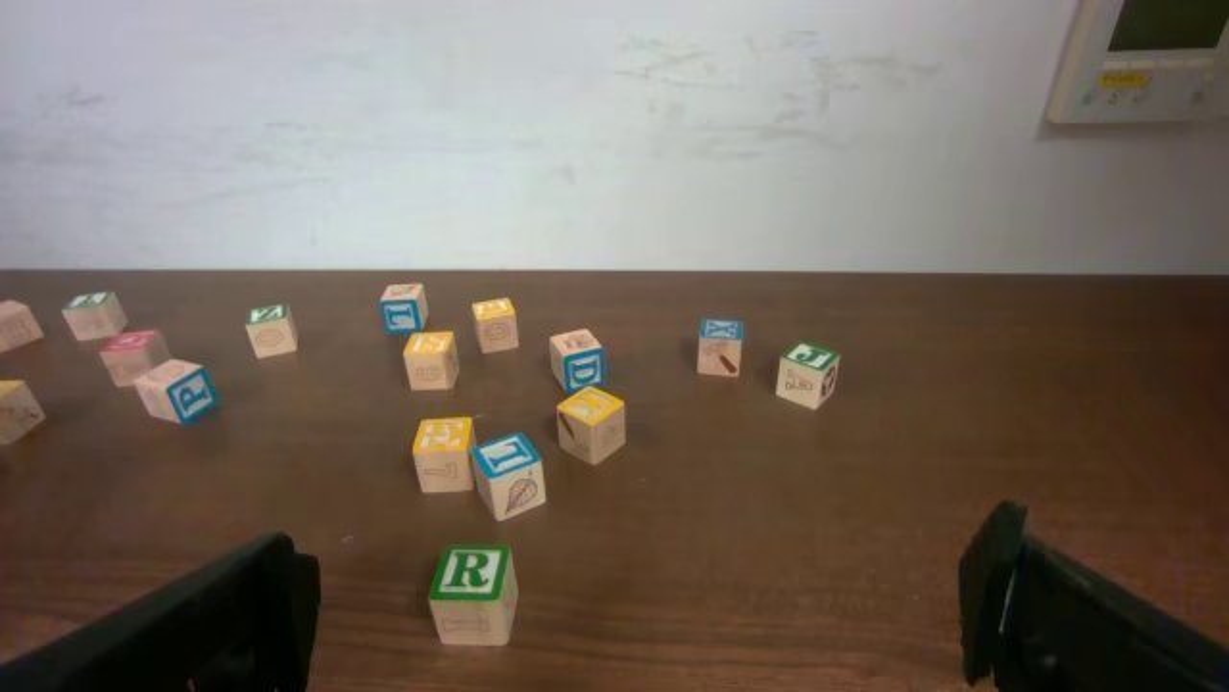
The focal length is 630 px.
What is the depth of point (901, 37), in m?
0.516
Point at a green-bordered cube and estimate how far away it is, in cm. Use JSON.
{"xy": [475, 594], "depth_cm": 25.9}
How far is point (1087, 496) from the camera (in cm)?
34.2
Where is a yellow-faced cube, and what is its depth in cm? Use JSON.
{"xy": [590, 414], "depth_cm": 36.8}
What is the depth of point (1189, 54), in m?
0.506
